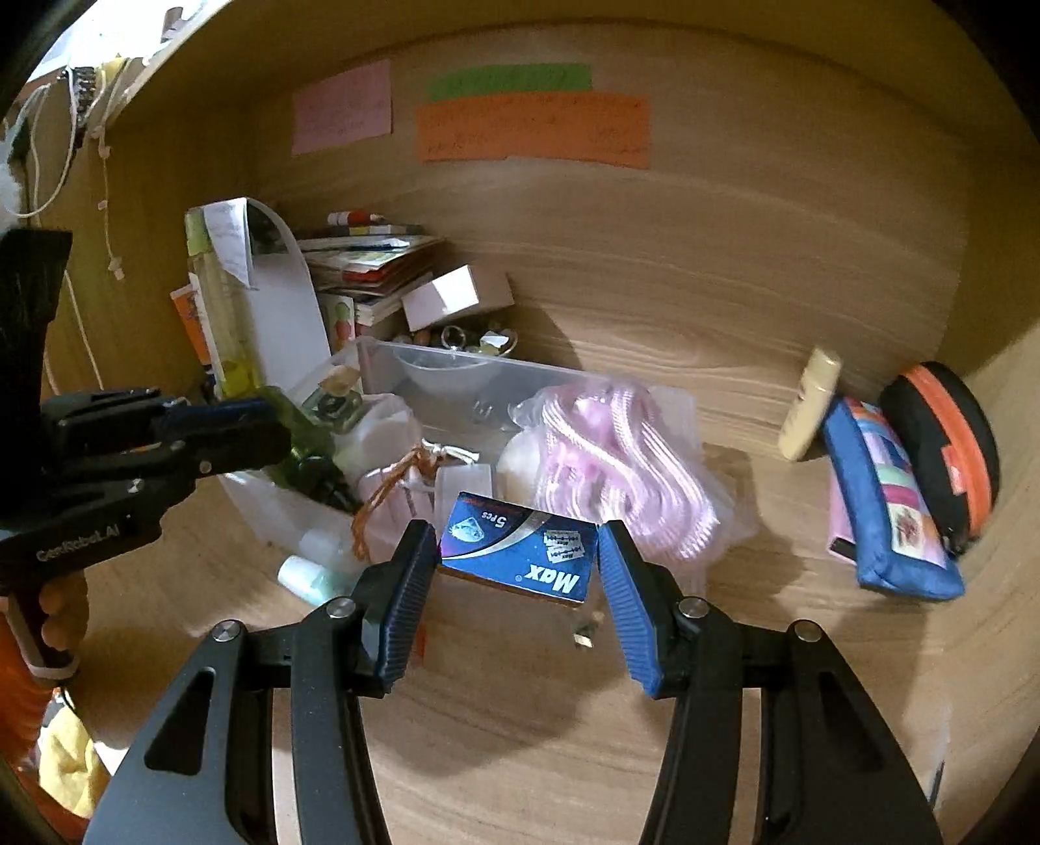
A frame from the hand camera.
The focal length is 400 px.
Question: Estimate the physical length of the blue box at [493, 541] from the picture.
Answer: 0.047 m

Question: What's the distance from my viewpoint to the blue box at [493, 541]?
Answer: 0.120 m

